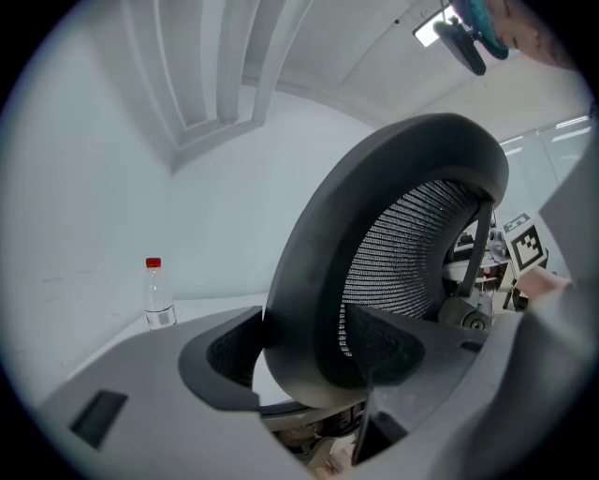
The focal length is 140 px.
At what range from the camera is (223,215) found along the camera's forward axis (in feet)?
2.291

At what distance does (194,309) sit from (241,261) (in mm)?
332

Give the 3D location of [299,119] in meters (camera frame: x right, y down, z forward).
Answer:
(-0.028, -0.962, 0.944)

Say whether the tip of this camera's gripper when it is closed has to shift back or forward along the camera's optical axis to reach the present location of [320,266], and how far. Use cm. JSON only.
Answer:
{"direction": "back", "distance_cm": 2.0}

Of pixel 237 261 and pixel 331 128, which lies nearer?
pixel 237 261

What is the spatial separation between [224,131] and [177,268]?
874 mm

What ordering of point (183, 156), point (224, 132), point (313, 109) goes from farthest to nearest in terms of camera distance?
point (313, 109) > point (224, 132) > point (183, 156)

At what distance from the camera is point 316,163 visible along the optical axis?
952mm

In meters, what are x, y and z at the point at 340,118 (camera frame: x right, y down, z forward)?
(0.364, -1.185, 1.125)

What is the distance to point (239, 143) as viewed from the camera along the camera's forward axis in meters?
0.753

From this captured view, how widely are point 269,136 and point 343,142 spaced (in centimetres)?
66.4

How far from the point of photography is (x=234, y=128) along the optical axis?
745 mm

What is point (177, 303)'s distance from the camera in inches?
19.60

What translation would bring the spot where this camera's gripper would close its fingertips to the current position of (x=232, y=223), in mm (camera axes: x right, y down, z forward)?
(-391, -133, 604)

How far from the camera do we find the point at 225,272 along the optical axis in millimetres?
677

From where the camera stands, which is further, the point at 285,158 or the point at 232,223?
the point at 285,158

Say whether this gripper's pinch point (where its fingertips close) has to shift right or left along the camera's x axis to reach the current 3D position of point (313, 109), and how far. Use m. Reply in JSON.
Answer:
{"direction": "right", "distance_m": 0.079}

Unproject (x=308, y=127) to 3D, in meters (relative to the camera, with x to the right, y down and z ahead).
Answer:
(0.040, -0.886, 0.963)

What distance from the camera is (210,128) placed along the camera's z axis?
2.240 ft

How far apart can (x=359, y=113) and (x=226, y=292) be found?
2570 mm

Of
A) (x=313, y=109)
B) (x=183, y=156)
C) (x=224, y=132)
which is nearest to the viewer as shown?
(x=183, y=156)

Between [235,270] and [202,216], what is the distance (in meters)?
0.341

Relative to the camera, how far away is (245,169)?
2.496 ft

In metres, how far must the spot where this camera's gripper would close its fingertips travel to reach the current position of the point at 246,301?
0.641

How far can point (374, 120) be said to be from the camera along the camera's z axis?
1.664 m

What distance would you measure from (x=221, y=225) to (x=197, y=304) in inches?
16.19

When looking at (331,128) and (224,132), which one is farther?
(331,128)
